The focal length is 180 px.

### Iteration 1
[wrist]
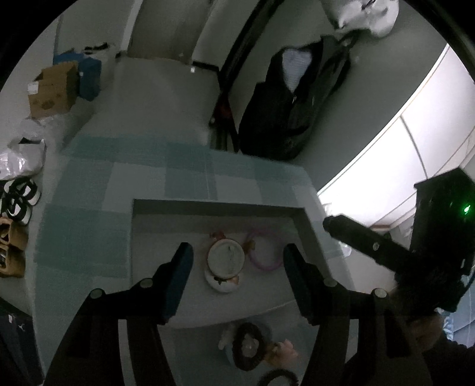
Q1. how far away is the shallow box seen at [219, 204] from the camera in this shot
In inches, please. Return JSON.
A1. {"value_in": 6.0}

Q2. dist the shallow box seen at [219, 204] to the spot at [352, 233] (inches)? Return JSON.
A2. {"value_in": 4.1}

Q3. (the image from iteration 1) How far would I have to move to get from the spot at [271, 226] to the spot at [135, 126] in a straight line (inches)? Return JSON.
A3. {"value_in": 35.2}

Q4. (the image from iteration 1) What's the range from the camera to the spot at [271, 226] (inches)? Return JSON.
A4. {"value_in": 8.1}


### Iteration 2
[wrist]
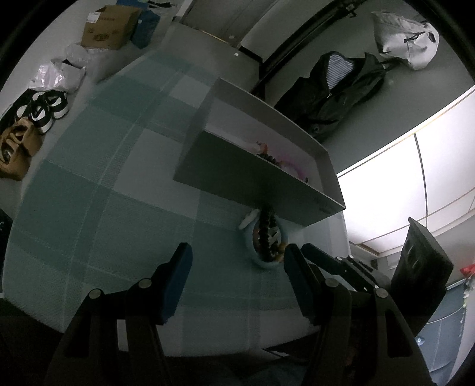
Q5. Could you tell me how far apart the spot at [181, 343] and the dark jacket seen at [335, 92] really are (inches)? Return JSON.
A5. {"value_in": 23.7}

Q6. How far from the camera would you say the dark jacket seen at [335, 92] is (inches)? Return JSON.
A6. {"value_in": 15.6}

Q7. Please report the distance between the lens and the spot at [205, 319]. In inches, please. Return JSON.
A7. {"value_in": 4.4}

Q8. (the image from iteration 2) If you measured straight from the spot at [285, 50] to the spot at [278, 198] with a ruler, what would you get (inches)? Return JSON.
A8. {"value_in": 81.5}

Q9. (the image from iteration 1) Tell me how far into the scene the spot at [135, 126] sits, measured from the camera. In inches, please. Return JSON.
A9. {"value_in": 30.4}


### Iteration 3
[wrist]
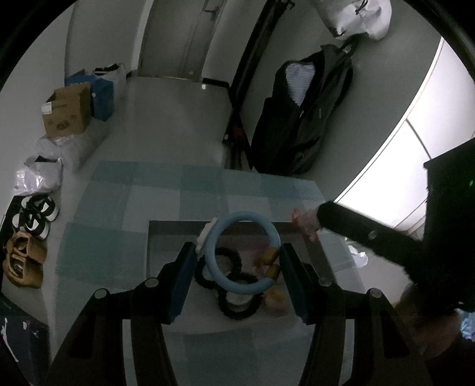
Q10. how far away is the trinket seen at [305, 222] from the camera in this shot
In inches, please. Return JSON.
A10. {"value_in": 4.6}

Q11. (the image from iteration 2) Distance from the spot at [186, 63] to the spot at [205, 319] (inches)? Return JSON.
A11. {"value_in": 13.4}

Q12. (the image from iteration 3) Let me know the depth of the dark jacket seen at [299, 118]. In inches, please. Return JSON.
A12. {"value_in": 16.1}

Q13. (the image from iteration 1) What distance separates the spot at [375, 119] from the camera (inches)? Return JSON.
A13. {"value_in": 11.4}

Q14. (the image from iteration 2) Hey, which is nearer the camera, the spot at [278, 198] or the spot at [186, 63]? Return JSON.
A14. {"value": "spot at [278, 198]"}

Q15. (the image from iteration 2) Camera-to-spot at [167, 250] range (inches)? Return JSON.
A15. {"value_in": 4.7}

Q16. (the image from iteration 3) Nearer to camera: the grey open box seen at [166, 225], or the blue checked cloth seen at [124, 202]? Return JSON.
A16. {"value": "grey open box"}

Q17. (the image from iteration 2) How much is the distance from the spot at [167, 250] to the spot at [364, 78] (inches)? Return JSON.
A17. {"value_in": 23.7}

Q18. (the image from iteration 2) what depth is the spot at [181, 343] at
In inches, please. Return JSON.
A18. {"value_in": 3.7}

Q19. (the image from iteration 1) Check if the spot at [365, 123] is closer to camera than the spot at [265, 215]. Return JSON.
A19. {"value": false}

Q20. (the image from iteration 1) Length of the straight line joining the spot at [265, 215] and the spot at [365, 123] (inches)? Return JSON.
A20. {"value_in": 14.1}

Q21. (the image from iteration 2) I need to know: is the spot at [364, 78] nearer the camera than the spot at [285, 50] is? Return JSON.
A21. {"value": true}

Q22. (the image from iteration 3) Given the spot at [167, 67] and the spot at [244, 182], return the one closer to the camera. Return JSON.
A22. {"value": "spot at [244, 182]"}

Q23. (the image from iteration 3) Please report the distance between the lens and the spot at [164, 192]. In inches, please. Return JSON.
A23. {"value_in": 9.1}

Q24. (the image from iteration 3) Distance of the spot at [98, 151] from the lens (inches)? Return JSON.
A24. {"value_in": 28.2}

